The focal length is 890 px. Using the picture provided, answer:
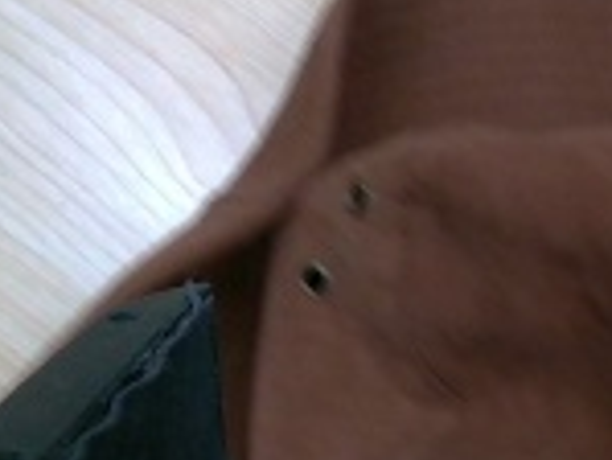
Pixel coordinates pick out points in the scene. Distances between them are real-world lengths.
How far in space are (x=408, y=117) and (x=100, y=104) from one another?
4.00 inches

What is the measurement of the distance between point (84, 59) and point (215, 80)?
4.4 cm

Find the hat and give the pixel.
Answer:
(605,400)

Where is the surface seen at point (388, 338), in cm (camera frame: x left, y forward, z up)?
(-2.2, 23.4, -2.9)

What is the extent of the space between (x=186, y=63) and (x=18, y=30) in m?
0.058

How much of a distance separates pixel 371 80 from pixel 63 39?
0.109 m

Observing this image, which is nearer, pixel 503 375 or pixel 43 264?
pixel 503 375

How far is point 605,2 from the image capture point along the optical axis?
0.283 metres

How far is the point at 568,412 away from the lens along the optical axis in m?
0.228

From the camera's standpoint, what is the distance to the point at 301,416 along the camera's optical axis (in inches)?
9.22

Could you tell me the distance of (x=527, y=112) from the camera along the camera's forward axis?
280 mm

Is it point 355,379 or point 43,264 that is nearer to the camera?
point 355,379

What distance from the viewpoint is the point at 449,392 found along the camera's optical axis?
0.767ft

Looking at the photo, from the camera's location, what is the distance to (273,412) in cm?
23.5

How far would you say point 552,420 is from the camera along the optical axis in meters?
0.229

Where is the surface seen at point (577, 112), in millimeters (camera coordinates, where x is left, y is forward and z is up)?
(-87, 278, 38)

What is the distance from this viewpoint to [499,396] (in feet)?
0.761
